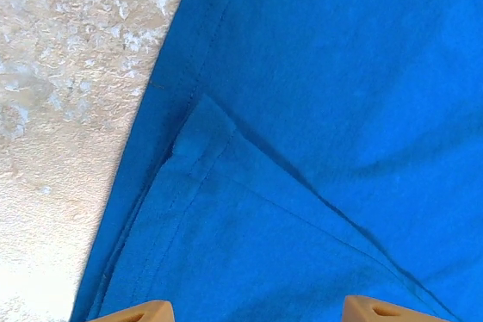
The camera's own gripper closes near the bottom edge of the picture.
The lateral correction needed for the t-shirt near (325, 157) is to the right.
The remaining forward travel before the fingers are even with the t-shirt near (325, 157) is 3.7 in.
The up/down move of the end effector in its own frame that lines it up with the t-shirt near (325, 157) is 0.4 in up.
